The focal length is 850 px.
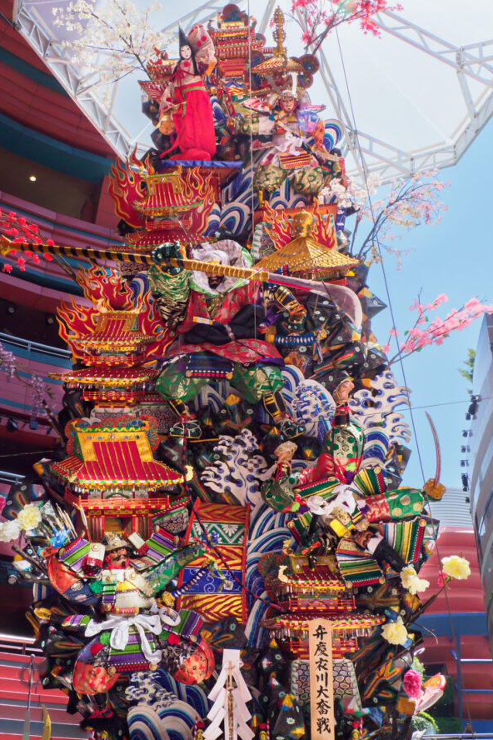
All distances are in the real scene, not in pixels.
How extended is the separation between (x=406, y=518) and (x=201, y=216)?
4.54 m

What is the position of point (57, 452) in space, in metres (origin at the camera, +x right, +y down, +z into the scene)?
(-2.09, 0.90, 9.30)

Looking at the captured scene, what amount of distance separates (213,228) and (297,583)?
463cm

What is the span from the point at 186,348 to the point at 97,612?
9.53ft

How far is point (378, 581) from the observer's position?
27.7 ft

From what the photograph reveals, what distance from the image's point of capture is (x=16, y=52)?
1578 cm

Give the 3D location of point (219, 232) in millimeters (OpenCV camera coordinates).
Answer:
(-339, -1716, 10560)

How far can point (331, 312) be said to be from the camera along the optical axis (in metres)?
9.94

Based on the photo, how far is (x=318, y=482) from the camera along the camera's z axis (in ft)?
28.4

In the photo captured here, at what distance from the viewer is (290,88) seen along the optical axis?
39.1 ft

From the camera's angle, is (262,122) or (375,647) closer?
(375,647)

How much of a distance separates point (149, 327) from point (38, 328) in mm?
7892

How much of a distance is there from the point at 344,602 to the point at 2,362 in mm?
8632

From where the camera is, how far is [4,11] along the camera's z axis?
1510cm

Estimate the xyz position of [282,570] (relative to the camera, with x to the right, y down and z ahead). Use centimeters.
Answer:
(36, 199, 842)

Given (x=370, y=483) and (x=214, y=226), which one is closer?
(x=370, y=483)

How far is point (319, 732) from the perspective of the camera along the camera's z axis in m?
7.73

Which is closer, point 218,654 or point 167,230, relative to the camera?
point 218,654

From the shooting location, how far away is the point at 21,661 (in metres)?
10.7

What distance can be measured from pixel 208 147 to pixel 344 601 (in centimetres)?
605

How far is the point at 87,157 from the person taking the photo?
17308mm
